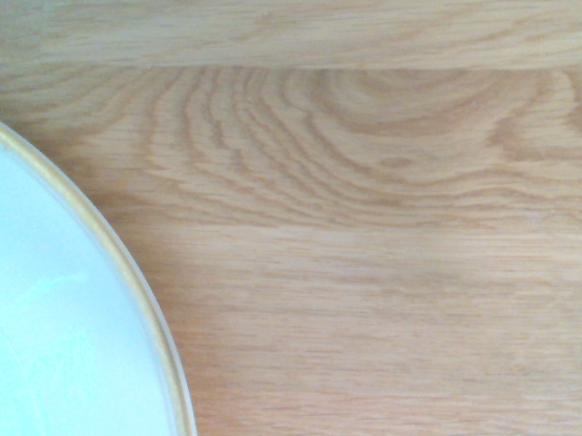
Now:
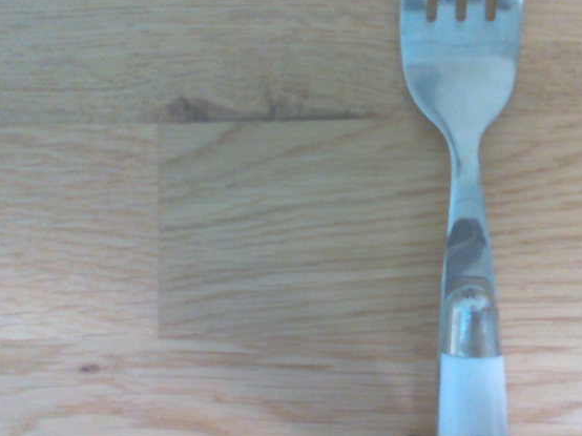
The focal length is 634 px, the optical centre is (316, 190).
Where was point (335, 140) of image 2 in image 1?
out of view
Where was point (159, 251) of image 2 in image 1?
out of view
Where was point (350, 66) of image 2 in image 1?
out of view
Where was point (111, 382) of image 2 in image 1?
out of view
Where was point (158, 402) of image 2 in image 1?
out of view
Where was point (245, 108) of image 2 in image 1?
out of view
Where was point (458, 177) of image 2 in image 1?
out of view
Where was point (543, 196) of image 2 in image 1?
out of view
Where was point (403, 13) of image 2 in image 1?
out of view
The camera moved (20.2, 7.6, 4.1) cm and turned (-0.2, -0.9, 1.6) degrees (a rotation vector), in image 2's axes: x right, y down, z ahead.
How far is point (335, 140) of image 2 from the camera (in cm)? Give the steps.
In image 1: out of view, so can't triangulate
Depth: about 15.1 cm
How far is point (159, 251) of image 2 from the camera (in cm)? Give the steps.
In image 1: out of view, so can't triangulate
Depth: about 15.1 cm
